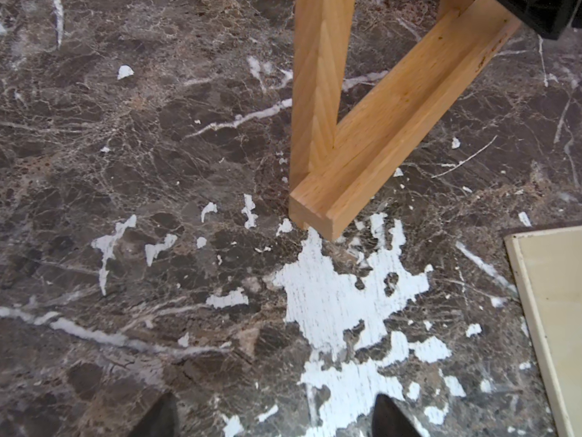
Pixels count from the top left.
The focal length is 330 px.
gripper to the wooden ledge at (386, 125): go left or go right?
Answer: right
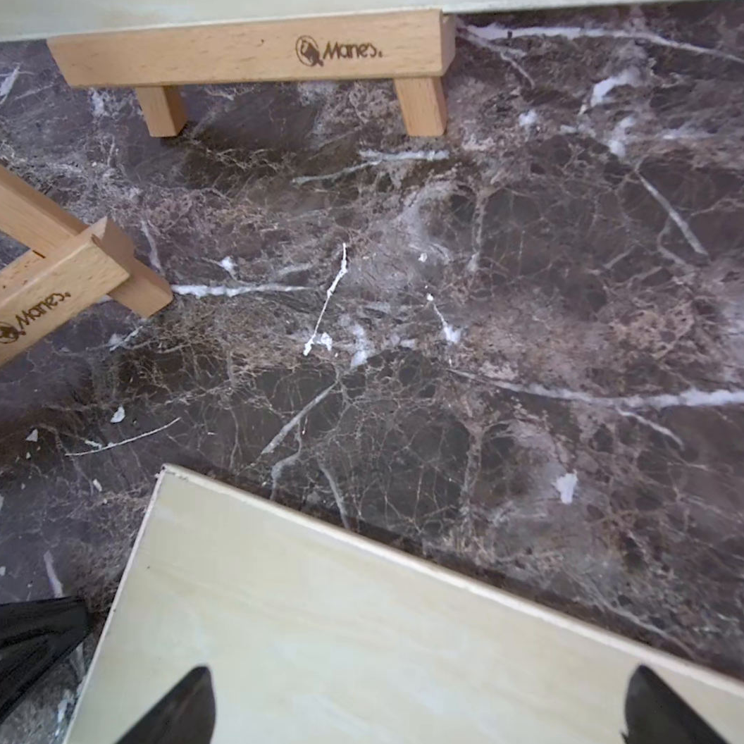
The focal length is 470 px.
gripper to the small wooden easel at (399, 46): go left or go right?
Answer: left
